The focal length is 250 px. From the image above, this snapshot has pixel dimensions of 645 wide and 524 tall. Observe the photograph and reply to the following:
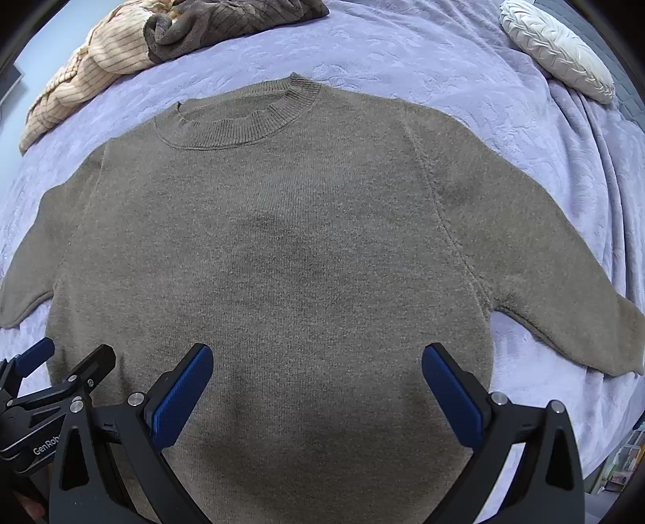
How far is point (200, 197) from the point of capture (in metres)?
0.175

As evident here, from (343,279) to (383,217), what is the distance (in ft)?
0.175

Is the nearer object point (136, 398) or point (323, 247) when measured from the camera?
point (136, 398)

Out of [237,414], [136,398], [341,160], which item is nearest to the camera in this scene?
[136,398]

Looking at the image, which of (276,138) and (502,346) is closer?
(502,346)

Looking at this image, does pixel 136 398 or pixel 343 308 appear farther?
pixel 343 308

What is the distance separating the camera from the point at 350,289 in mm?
157

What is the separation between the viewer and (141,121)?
0.211 metres

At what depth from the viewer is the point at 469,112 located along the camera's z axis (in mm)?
183

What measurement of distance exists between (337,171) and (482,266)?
0.131m

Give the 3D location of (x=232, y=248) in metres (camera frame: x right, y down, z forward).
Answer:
(-0.056, -0.018, 0.161)

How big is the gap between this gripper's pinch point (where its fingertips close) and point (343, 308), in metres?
0.034

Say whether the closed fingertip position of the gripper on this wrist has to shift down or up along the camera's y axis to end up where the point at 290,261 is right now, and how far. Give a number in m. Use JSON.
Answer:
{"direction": "up", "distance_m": 0.046}

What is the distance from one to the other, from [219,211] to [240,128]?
0.086 metres

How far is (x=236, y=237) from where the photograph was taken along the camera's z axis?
0.163 metres

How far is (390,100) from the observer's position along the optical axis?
0.609ft

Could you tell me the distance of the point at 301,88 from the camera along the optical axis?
0.191 metres

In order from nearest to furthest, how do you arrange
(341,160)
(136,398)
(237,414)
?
(136,398), (237,414), (341,160)

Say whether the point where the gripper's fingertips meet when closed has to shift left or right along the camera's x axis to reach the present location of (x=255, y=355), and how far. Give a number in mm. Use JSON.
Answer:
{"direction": "left", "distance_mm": 39}

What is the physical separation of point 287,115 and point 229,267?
5.74 inches

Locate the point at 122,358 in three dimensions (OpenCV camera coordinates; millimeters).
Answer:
(-151, 65, 142)

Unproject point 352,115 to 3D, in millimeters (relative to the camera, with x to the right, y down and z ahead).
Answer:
(33, -144, 186)

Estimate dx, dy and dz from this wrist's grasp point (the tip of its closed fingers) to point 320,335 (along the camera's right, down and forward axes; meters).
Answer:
(0.002, 0.001, 0.022)

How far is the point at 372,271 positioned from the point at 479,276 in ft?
0.269

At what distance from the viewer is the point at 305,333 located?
0.151 metres

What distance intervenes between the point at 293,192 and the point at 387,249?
0.078 metres

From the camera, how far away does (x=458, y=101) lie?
191 millimetres
